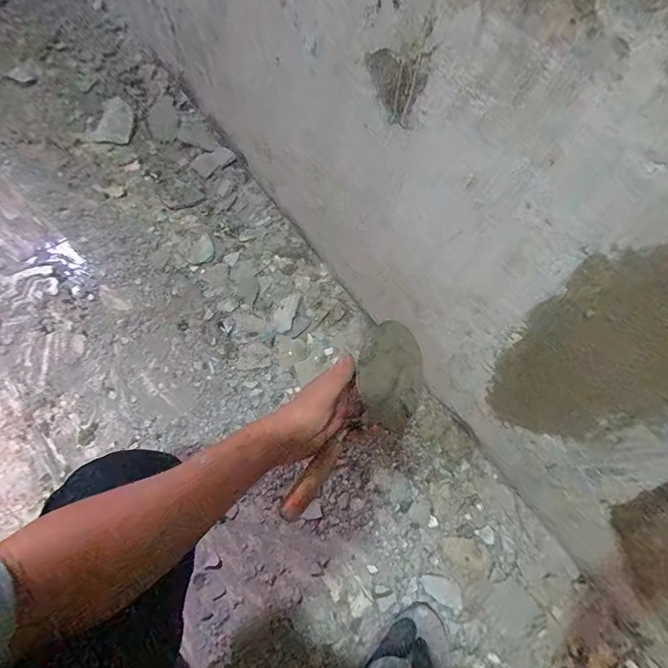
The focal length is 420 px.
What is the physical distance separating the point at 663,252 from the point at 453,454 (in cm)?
51.5

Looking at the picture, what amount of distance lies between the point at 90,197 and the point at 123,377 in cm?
43.4

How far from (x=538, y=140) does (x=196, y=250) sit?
2.301 ft

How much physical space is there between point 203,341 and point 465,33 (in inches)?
25.07

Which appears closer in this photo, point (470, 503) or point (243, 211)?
point (470, 503)

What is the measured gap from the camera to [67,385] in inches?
29.93

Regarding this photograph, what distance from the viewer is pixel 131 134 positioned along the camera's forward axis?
39.57 inches

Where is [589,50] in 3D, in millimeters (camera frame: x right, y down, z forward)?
(161, -179, 265)

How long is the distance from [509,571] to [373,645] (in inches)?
9.88

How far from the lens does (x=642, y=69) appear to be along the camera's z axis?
248 mm

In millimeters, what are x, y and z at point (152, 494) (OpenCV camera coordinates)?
(-164, 145, 379)

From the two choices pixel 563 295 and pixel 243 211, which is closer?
pixel 563 295

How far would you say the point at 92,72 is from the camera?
1.061 m

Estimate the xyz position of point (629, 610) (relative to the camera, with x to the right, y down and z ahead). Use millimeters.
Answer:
(447, 419, 634)

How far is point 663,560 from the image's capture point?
52.2 cm

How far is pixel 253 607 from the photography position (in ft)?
2.150

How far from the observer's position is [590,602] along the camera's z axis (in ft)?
2.269

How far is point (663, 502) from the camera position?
465 mm

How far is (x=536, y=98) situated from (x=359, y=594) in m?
0.703

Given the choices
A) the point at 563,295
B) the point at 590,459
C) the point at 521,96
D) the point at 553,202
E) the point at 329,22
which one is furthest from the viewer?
the point at 590,459

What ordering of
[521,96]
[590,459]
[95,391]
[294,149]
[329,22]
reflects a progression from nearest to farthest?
[521,96]
[329,22]
[590,459]
[294,149]
[95,391]

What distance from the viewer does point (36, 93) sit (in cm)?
107.5

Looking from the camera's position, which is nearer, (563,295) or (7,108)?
(563,295)
